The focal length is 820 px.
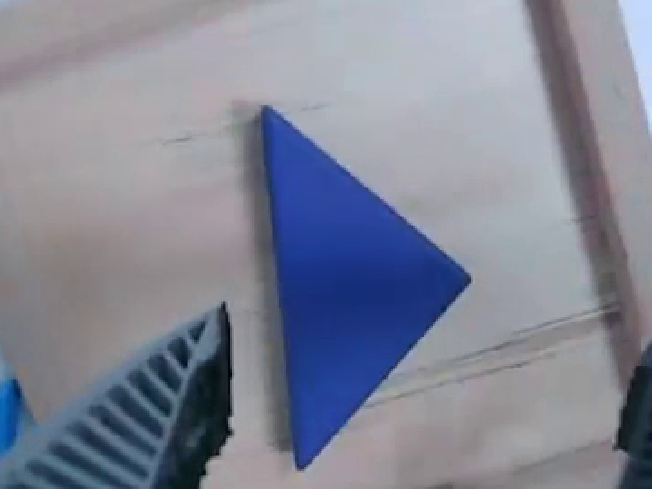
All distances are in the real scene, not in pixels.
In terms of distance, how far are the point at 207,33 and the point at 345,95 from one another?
0.026 meters

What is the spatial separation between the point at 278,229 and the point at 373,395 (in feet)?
0.124

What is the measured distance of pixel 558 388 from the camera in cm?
15.9

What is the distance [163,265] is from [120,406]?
0.160ft

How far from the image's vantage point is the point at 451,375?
15.6 cm

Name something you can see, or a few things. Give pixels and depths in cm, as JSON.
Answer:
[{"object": "dark blue triangle", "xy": [343, 283], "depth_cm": 14.5}]

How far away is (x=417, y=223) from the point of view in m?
0.149

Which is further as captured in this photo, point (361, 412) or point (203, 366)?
point (361, 412)

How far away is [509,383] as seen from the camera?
0.517 ft

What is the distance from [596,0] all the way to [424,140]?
0.119 feet

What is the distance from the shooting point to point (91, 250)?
14.3cm

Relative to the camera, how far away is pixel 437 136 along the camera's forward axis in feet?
0.478

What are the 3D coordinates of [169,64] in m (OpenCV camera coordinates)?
(-0.027, -0.031, 0.138)

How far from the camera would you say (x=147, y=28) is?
133mm

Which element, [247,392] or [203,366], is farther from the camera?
[247,392]

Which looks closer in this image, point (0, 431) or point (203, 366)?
point (203, 366)

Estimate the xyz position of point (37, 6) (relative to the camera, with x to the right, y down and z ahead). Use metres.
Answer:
(-0.049, -0.040, 0.134)

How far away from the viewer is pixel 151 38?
0.442 ft
